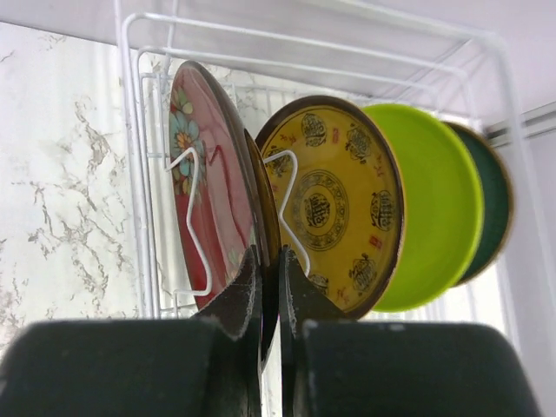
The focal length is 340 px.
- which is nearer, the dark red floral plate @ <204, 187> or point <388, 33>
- the dark red floral plate @ <204, 187>
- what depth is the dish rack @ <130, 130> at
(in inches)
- roughly 10.3 inches
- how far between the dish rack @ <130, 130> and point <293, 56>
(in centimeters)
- roughly 15.1 centimeters
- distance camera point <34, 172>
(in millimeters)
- roughly 231 millimeters
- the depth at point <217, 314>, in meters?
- roughly 0.080 meters
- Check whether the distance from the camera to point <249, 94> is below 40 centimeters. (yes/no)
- yes
